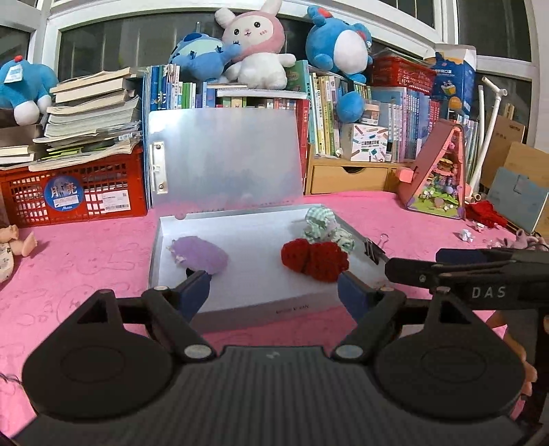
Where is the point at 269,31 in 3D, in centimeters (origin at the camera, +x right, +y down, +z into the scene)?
(-1.3, -45.1, 50.9)

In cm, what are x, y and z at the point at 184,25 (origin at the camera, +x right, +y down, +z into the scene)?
(-26.7, -56.2, 56.9)

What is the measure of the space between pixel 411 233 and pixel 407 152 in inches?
13.84

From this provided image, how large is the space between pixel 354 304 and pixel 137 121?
1.575 ft

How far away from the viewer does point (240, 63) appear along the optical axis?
21.85 inches

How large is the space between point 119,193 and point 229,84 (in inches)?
12.62

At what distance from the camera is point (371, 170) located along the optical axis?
0.645 metres

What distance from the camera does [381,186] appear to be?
0.673 metres

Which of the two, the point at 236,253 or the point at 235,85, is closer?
the point at 236,253

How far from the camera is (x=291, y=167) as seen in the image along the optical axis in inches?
22.03

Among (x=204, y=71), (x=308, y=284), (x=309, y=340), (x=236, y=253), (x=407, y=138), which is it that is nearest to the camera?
(x=309, y=340)

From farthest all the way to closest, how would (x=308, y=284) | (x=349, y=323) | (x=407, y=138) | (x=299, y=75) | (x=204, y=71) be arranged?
(x=407, y=138)
(x=299, y=75)
(x=204, y=71)
(x=308, y=284)
(x=349, y=323)

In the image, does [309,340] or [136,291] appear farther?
[136,291]

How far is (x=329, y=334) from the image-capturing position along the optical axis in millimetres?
248

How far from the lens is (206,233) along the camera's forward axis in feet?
1.355

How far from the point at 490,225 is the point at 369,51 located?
0.635 metres

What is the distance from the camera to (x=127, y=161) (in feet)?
1.401

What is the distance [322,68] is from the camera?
0.570m

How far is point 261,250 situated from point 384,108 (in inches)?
20.76

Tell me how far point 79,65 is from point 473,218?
1.270 meters

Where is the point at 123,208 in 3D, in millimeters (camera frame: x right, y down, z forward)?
(-307, -16, 459)

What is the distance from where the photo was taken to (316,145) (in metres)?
0.651

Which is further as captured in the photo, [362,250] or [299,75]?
[299,75]
